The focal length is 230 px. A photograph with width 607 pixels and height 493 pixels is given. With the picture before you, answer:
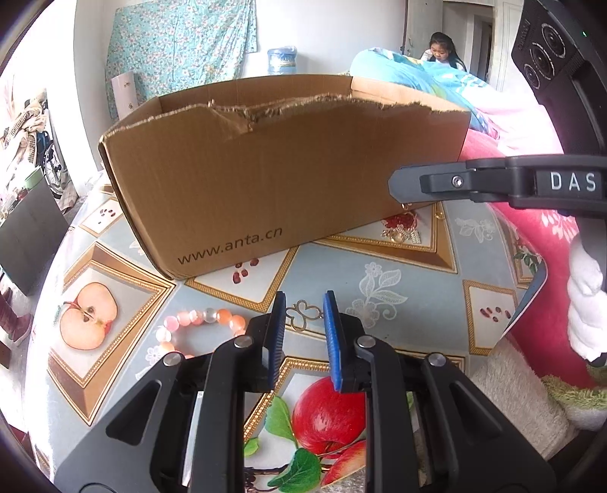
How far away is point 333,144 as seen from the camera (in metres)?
0.132

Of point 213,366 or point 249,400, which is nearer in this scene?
point 213,366

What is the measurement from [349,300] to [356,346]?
73 mm

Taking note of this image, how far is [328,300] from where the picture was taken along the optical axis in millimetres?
113

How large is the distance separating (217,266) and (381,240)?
0.134 m

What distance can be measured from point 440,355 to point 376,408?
0.110 ft

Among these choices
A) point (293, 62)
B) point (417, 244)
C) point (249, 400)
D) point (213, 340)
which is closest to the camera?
point (249, 400)

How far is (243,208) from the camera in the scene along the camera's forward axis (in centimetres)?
13.7

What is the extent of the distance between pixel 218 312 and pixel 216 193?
0.072m

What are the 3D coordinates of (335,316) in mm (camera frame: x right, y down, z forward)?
(13, 33, 98)

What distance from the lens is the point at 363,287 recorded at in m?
0.157

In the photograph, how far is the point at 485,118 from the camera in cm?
42.8

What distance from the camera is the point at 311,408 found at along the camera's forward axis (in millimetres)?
98

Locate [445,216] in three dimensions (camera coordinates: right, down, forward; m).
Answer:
(0.154, -0.027, 0.221)

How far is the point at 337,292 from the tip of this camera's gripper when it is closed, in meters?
0.032

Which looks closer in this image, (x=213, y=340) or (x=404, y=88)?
(x=213, y=340)

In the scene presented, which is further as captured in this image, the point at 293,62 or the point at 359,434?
the point at 293,62

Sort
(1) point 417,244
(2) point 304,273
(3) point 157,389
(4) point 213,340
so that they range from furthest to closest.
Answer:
1. (1) point 417,244
2. (2) point 304,273
3. (4) point 213,340
4. (3) point 157,389

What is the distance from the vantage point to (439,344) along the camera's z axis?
12.2cm

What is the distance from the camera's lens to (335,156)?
0.139 m

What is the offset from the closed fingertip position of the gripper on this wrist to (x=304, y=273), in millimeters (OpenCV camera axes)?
(0, -12, 35)

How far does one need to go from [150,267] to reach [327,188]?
0.156 metres

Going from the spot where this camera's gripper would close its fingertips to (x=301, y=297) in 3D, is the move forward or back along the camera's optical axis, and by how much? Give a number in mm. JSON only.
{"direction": "forward", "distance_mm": 20}

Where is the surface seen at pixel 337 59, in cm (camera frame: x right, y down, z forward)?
(31.4, -177.0, 173.9)

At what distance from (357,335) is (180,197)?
4.40 inches

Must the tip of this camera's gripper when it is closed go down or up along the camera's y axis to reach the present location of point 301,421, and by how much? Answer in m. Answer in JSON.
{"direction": "down", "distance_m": 0.057}

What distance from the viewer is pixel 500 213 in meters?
0.224
